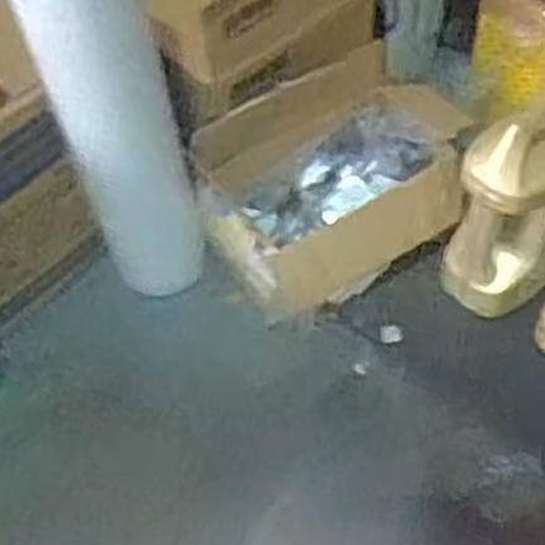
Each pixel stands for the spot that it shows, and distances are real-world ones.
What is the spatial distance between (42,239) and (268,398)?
337mm

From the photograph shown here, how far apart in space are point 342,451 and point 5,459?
449 millimetres

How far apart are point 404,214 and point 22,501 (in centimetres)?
62.0

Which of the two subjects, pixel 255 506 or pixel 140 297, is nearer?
pixel 255 506

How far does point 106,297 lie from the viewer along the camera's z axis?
130.7 cm

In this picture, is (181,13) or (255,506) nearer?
(255,506)

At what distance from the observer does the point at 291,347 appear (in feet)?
4.062

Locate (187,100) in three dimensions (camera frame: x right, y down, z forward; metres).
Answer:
(-0.099, -0.203, 1.209)

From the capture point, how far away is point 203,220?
50.40 inches

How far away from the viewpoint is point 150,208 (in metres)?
1.255

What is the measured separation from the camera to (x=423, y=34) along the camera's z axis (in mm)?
1551

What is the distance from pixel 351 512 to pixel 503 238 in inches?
14.88

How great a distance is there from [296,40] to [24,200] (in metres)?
0.382

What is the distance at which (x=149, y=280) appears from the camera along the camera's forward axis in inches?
51.62

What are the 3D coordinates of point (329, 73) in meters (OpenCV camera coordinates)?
(0.075, -0.255, 1.288)

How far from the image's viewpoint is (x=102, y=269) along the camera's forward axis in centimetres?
128.9

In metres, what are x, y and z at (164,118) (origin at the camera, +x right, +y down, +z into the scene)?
(-0.124, -0.178, 1.189)

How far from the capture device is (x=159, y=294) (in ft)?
4.340

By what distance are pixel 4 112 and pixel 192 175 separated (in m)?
0.230

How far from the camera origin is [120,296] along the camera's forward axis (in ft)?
4.304
